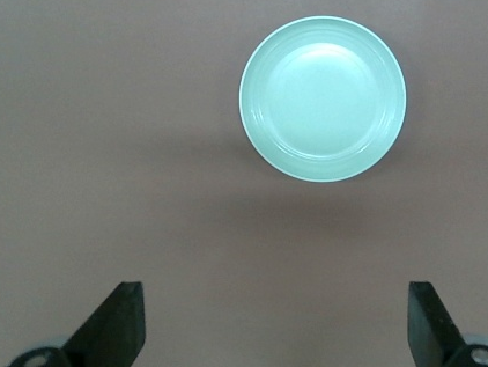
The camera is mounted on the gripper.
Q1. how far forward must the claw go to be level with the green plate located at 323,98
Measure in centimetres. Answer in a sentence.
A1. Along the tool axis, the green plate located at 323,98 sits beyond the tool tip by 39.2 cm.

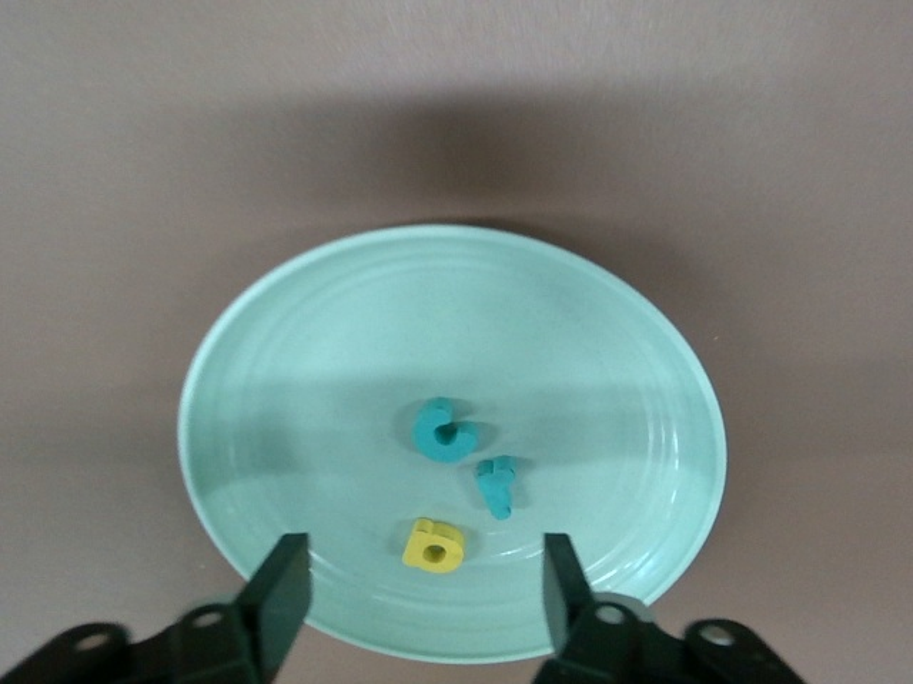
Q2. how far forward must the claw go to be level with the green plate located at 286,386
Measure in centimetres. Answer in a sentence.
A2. Along the tool axis, the green plate located at 286,386 sits beyond the tool tip by 4.7 cm.

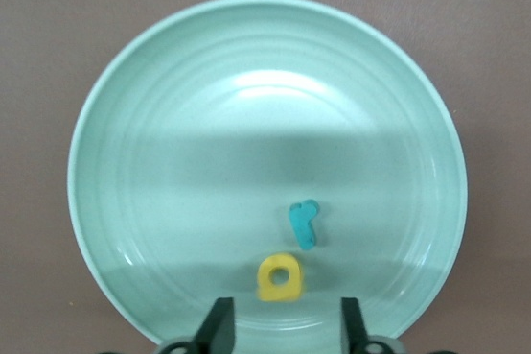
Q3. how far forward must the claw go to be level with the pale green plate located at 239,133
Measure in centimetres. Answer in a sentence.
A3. Along the tool axis, the pale green plate located at 239,133 sits beyond the tool tip by 3.8 cm.

